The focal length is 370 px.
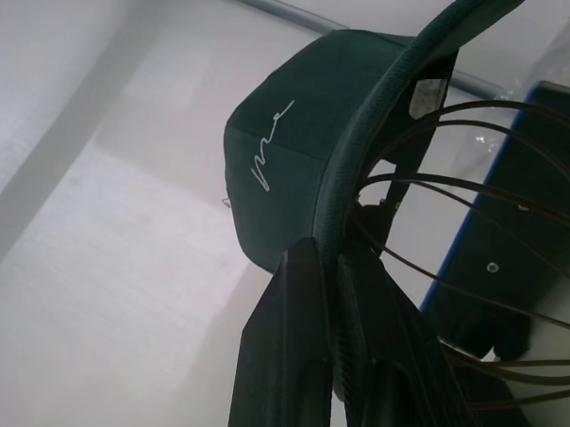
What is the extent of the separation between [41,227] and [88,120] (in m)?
0.247

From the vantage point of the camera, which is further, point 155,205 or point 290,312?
point 155,205

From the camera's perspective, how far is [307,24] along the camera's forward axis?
0.827 meters

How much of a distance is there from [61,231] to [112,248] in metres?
0.116

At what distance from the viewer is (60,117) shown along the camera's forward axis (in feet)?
2.642

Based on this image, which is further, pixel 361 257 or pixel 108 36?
pixel 108 36

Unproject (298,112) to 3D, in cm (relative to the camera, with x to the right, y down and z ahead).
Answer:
(0.6, -4.1, 15.2)

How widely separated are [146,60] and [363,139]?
2.845 feet

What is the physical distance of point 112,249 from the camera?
75.3cm

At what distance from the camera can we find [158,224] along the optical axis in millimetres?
760

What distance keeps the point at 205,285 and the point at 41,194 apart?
39.8 centimetres

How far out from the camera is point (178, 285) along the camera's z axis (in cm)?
73.5

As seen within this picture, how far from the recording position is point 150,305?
728 millimetres

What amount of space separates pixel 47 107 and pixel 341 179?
36.26 inches

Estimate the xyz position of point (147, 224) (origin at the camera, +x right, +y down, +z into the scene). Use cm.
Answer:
(-27.9, 2.3, 76.0)

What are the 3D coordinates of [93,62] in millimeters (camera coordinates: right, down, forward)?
(-425, -337, 828)

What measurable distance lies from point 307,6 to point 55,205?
695 millimetres

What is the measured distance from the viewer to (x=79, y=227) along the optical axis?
763 millimetres

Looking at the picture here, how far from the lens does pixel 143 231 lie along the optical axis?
75.8 centimetres

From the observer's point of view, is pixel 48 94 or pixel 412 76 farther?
pixel 48 94

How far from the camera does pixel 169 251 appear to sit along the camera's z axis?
0.749 metres
